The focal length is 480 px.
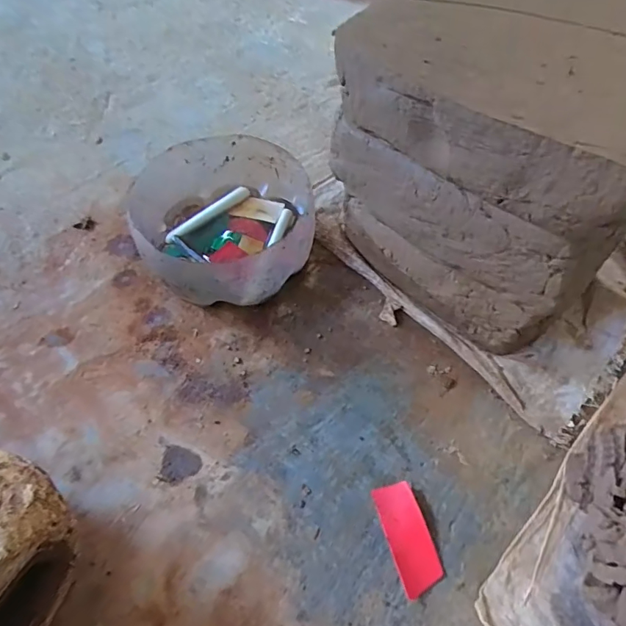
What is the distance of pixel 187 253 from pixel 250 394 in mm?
229

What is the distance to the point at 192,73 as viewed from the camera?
0.931 meters

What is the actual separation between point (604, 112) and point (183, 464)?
53.3 cm

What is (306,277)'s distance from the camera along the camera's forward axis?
694mm

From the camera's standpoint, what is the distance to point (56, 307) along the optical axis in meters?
0.667

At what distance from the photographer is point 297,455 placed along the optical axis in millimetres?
562

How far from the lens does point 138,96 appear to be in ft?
2.932

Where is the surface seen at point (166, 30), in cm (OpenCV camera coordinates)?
(-31.5, -60.7, 101.8)

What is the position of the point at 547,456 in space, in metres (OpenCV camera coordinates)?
(0.276, 0.169, 0.560)

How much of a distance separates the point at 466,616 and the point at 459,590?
23mm

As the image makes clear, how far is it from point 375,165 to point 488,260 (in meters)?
0.155

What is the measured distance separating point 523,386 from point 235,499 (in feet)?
1.248

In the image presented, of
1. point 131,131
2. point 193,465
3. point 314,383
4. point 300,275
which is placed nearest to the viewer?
point 193,465

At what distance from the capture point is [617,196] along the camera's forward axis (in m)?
0.351

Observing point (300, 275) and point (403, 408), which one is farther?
point (300, 275)

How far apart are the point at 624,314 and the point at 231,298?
1.706 feet

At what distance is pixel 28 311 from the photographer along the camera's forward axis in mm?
676

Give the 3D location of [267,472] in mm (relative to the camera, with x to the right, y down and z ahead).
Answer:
(-53, 184, 549)

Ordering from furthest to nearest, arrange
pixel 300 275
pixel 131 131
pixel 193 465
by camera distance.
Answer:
pixel 131 131
pixel 300 275
pixel 193 465

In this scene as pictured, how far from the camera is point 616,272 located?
2.245 feet

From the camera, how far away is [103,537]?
512 mm

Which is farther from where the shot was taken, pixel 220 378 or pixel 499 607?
pixel 220 378

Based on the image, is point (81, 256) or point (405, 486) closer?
point (405, 486)
